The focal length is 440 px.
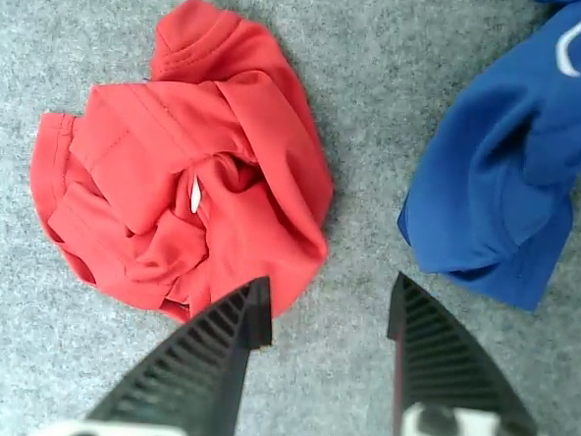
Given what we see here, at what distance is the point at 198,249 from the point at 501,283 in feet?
0.520

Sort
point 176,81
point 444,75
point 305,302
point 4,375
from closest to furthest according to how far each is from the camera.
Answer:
point 176,81 → point 444,75 → point 305,302 → point 4,375

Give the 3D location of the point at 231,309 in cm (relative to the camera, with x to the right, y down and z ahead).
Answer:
(-1.6, 2.4, 11.7)

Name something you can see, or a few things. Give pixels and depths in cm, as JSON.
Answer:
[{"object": "crumpled red shirt", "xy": [194, 200], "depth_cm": 20.0}]

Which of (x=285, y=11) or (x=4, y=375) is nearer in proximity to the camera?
(x=285, y=11)

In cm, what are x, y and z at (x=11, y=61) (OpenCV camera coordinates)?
(-16.1, -9.0, 25.7)

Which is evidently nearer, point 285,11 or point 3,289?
point 285,11

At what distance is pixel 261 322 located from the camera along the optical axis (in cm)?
12.1

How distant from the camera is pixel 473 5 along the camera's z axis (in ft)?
0.760

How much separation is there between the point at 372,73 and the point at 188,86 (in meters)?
0.105

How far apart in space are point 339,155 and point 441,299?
10.1 centimetres

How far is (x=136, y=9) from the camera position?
0.809 ft

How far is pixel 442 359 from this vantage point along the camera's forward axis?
0.094 meters

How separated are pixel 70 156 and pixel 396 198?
0.601ft

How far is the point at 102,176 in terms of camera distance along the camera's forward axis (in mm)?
218

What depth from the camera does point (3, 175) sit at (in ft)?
0.871

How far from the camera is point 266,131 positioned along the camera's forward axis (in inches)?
7.50

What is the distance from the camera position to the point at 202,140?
182 millimetres
